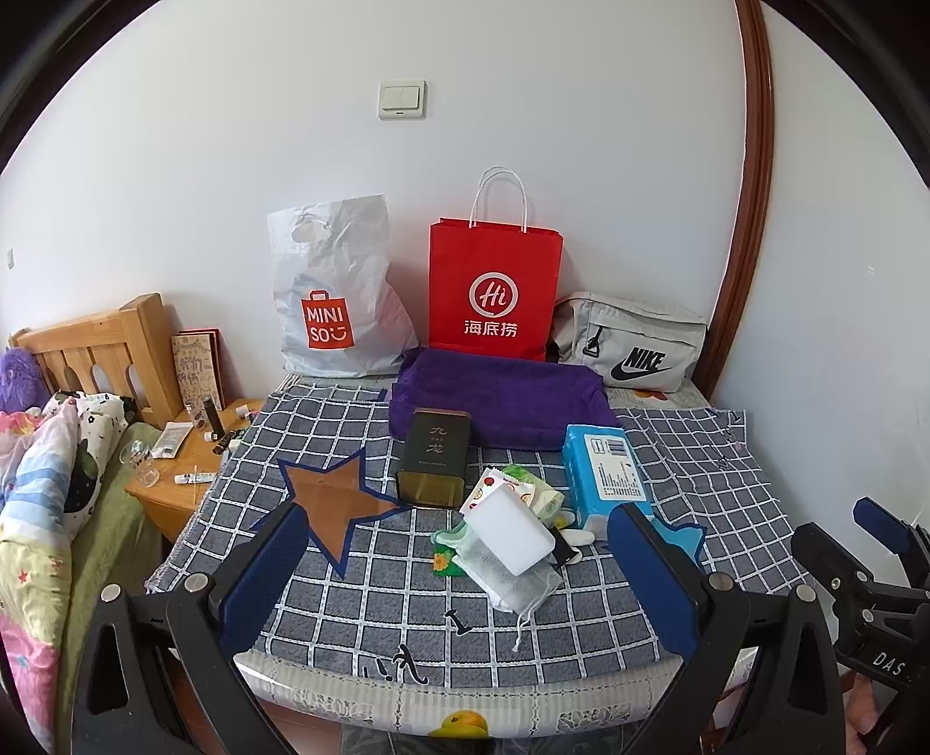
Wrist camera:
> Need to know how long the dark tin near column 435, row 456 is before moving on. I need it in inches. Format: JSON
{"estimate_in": 5.1}
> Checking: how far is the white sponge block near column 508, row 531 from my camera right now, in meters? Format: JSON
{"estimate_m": 0.319}
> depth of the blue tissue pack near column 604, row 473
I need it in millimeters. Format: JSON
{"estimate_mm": 413}
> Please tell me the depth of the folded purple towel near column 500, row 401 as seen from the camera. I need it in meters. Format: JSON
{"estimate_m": 0.610}
